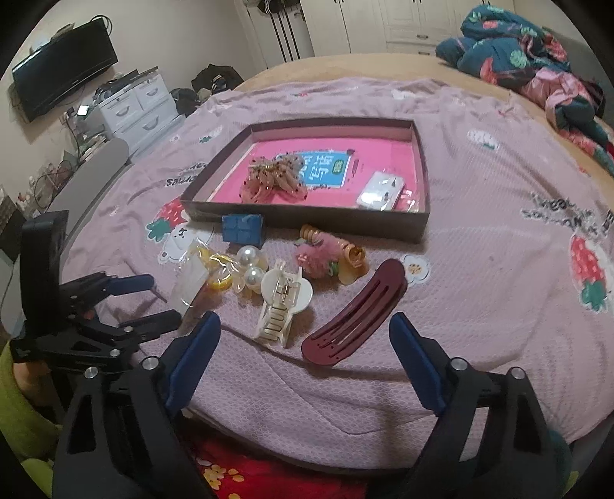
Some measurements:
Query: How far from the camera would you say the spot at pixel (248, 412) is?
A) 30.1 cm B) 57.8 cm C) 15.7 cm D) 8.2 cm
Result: C
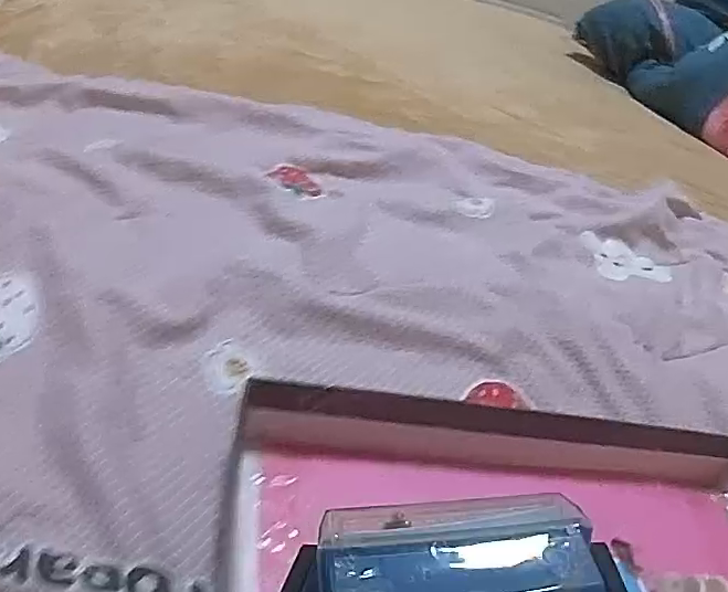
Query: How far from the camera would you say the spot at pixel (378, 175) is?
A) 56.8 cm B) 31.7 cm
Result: A
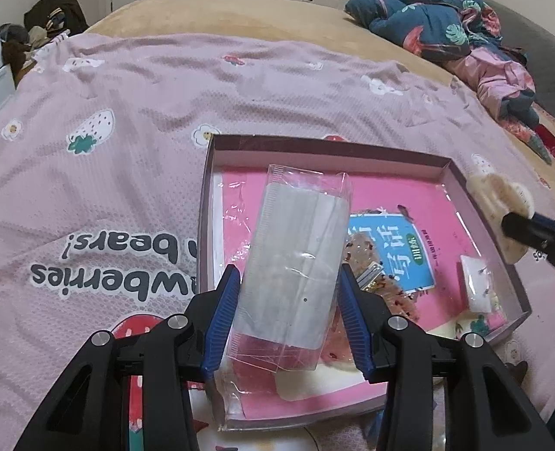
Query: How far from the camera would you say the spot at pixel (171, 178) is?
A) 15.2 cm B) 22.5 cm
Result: B
